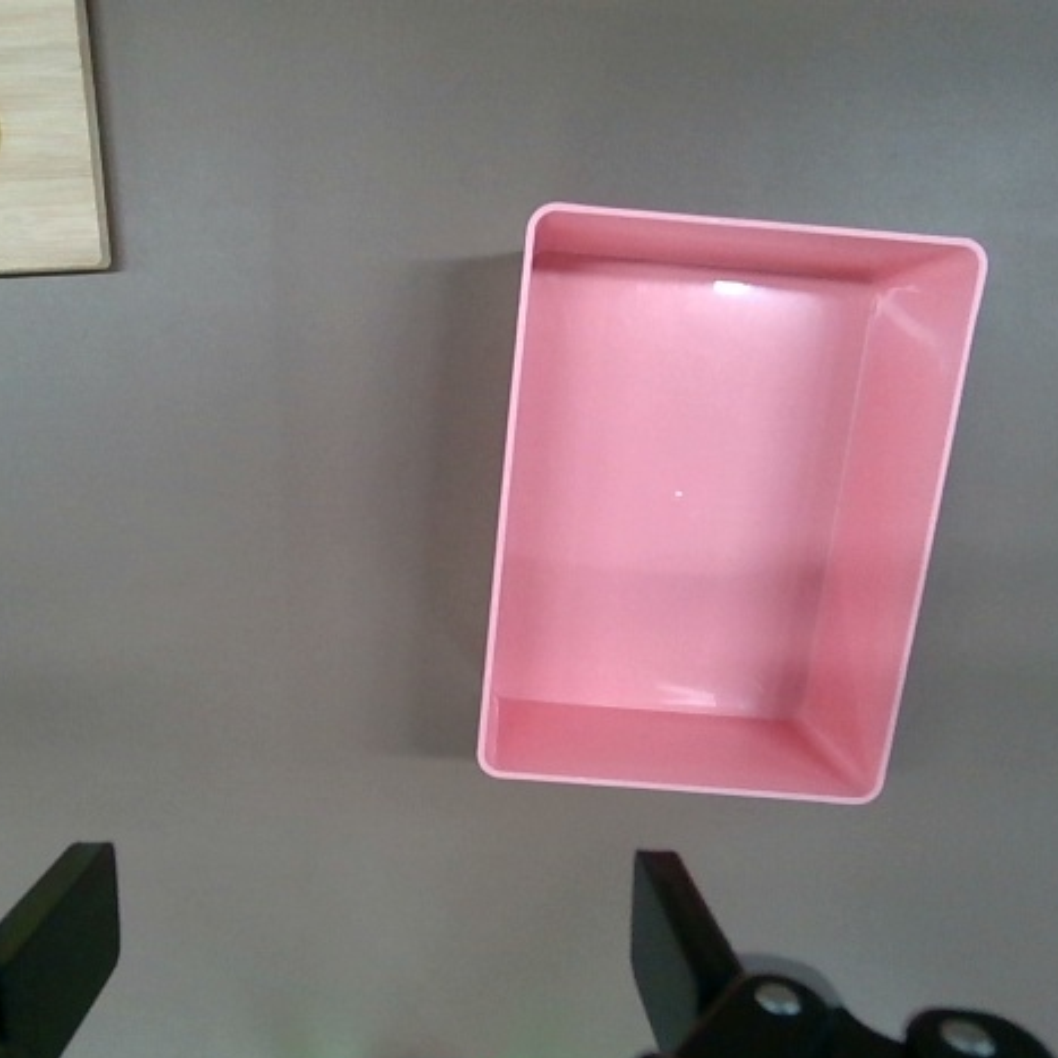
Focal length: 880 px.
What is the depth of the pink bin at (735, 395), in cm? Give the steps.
Actual span: about 25.3 cm
Edges: (504, 485), (935, 527)
Span in the image = sqrt((935 - 504)^2 + (527 - 485)^2) = 433 px
Depth = focal length * actual span / span in the image = 880 * 25.3 / 433 = 51.4 cm
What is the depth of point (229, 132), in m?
0.54
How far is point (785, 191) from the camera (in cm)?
54.0
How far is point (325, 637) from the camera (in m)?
0.60
